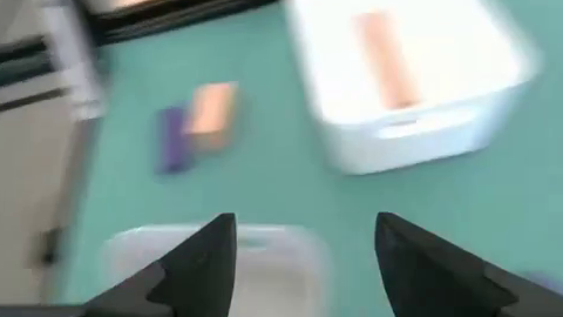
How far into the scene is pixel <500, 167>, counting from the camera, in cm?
about 29.2 centimetres

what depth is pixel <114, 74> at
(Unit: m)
about 0.460 metres

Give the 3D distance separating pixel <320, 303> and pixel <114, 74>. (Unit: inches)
about 14.4 inches

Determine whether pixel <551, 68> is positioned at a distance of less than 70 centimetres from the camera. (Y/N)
Y

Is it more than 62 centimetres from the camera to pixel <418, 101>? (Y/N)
N

